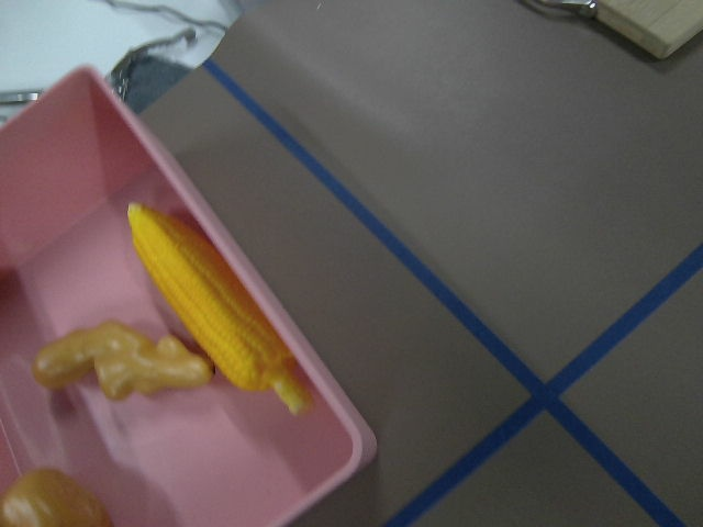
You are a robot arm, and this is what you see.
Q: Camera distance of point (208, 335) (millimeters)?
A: Around 316 mm
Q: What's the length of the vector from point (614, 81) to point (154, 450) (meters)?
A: Around 0.409 m
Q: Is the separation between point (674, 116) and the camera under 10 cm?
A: Nope
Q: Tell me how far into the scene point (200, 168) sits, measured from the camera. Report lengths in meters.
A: Around 0.420 m
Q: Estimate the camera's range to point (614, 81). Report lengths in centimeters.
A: Around 36.0 cm
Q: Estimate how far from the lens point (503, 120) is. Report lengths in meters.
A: Around 0.370 m
